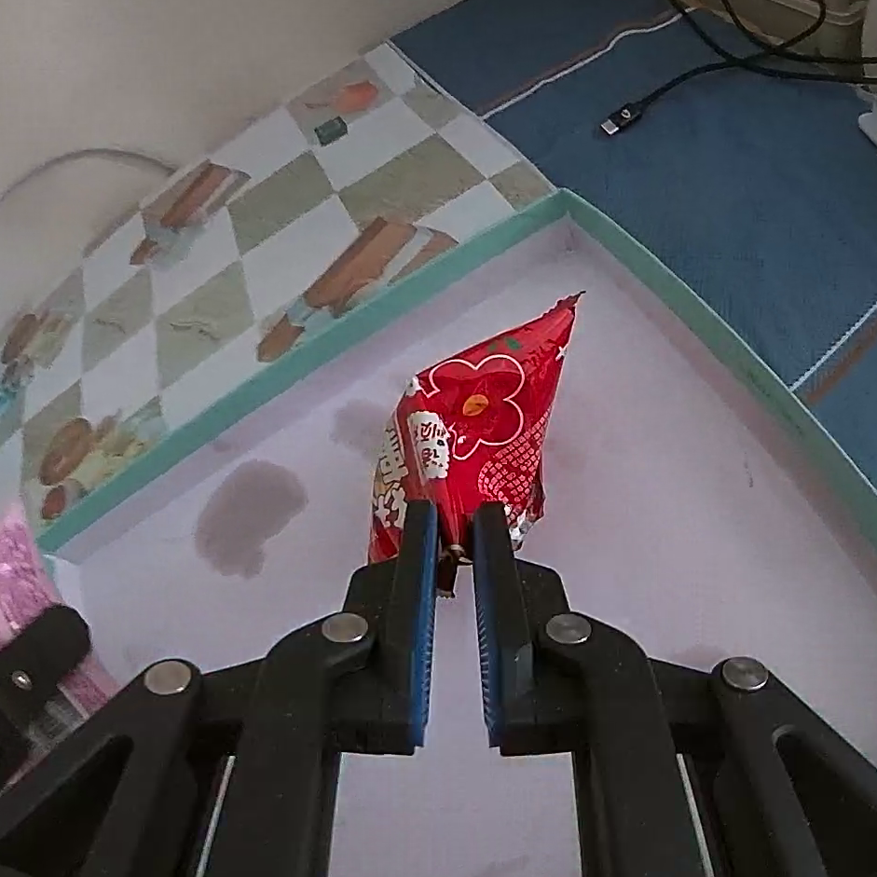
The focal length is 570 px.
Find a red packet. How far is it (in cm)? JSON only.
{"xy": [484, 434], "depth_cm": 14.1}
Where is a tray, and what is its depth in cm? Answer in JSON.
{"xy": [762, 516], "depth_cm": 15.4}
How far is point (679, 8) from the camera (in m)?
0.308
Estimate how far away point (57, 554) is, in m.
0.222
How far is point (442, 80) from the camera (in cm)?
34.0
